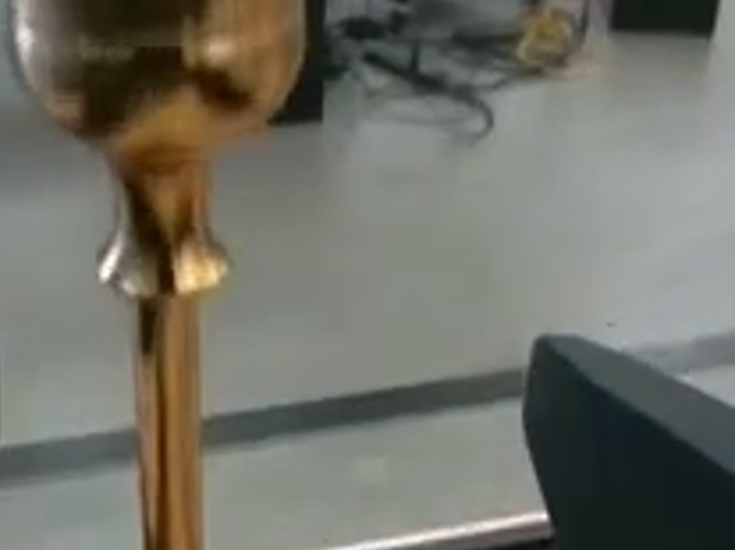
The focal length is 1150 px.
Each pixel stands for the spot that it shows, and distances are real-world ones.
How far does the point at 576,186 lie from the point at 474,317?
416 millimetres

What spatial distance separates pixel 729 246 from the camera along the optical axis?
1912 millimetres

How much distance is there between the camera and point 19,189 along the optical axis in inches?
83.35

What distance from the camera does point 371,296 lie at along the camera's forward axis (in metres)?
1.822

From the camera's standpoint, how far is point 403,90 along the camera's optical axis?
2373 mm

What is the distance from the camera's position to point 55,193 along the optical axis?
6.898 ft

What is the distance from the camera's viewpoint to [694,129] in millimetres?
2211

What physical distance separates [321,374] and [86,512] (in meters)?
0.389

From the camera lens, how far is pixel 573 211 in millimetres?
1999

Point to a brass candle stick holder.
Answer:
(154, 65)

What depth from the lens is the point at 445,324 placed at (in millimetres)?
1761

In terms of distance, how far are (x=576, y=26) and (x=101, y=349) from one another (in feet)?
4.523

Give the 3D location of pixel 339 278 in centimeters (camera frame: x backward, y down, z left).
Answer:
(-185.9, 0.4, 5.3)

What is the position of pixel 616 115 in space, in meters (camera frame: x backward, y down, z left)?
(-2.258, -0.305, -0.454)

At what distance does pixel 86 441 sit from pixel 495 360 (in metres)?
0.585
